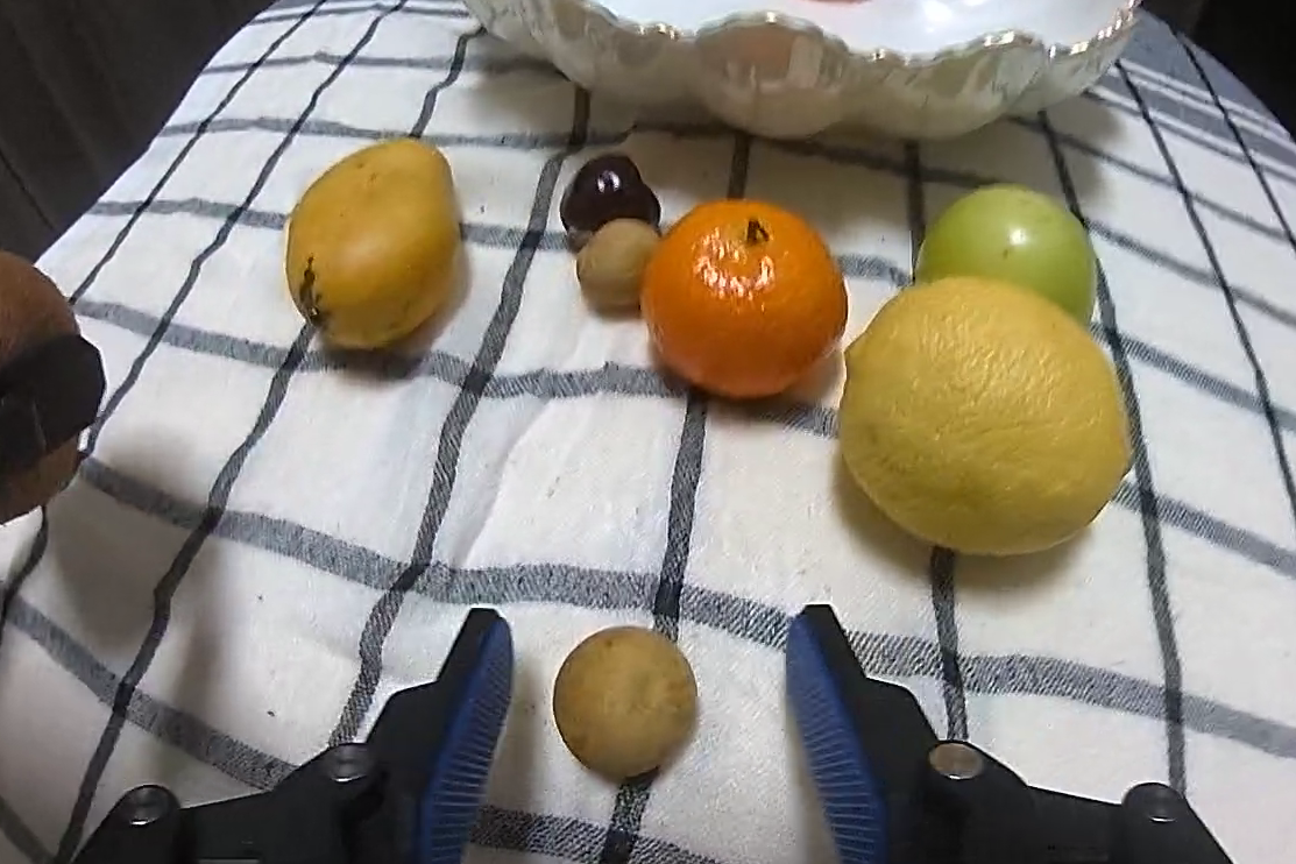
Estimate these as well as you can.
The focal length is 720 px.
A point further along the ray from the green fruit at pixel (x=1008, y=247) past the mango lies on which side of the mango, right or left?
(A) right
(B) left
B
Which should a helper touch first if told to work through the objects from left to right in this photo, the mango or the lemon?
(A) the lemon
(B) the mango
B
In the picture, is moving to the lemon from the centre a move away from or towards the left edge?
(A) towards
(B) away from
B
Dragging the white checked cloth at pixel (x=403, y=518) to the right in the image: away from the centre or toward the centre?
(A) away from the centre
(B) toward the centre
B
